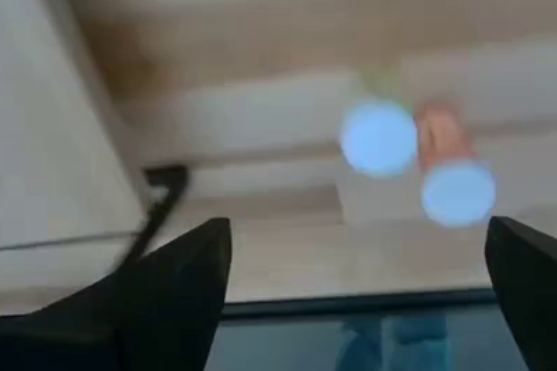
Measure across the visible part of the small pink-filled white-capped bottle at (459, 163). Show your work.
Physical size ≈ 2.2 cm
Endpoints: (420, 167), (482, 161)
Size in the image = √((482 - 420)² + (167 - 161)²) = 62 px
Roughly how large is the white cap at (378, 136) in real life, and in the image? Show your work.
Physical size ≈ 2.8 cm
Endpoints: (378, 98), (378, 176)
Size in the image = 176 - 98 = 78 px
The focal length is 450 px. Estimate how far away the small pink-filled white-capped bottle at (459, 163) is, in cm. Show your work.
Distance = focal length · physical size / size in the image = 450 · 2.2 / 62 = 16.0 cm
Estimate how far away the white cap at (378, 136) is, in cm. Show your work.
Distance = focal length · physical size / size in the image = 450 · 2.8 / 78 = 16.2 cm
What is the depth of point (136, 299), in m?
0.066
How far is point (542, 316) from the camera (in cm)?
8.2
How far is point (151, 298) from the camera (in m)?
0.068
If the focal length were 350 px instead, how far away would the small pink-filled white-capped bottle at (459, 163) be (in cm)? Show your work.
Distance = focal length · physical size / size in the image = 350 · 2.2 / 62 = 12.4 cm
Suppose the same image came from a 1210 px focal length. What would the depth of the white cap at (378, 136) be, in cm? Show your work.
Distance = focal length · physical size / size in the image = 1210 · 2.8 / 78 = 43.4 cm
